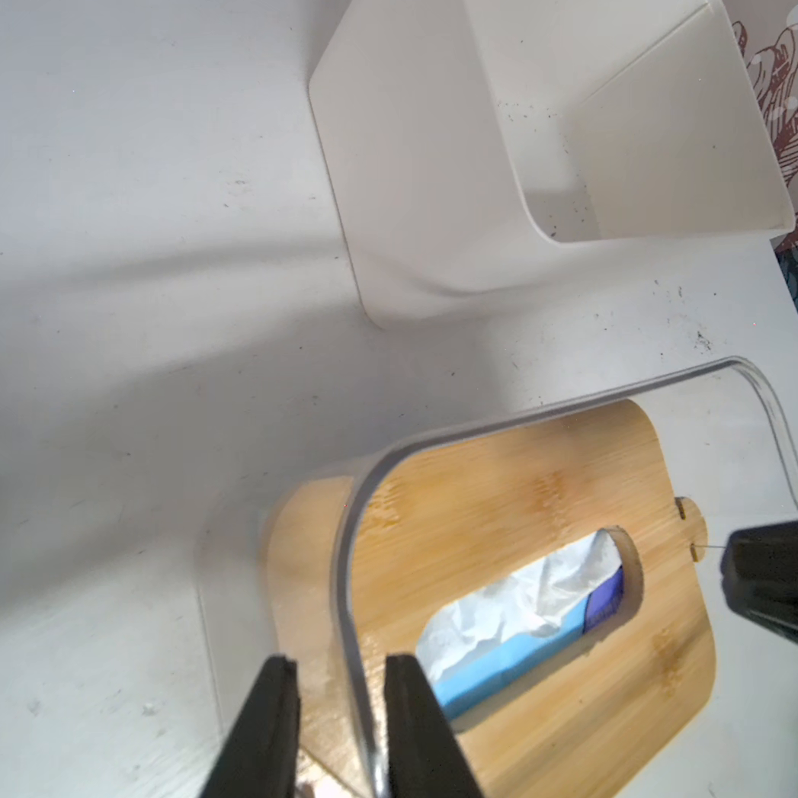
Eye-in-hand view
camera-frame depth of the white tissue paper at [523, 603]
Somewhere near 15.4 centimeters.
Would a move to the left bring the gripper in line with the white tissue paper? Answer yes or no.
no
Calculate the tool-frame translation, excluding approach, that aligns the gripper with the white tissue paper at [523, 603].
You'd move 5.4 centimeters to the right and 3.6 centimeters down.
